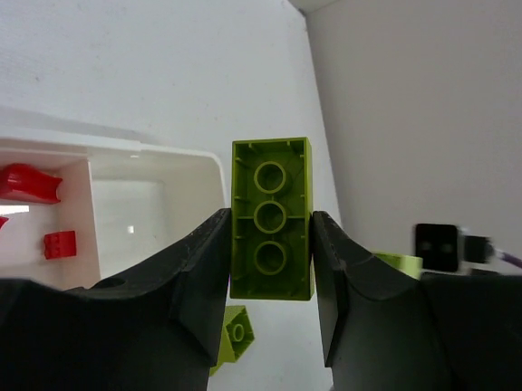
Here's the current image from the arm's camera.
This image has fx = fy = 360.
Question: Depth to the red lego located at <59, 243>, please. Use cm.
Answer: 21.4 cm

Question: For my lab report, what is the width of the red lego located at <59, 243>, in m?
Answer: 0.019 m

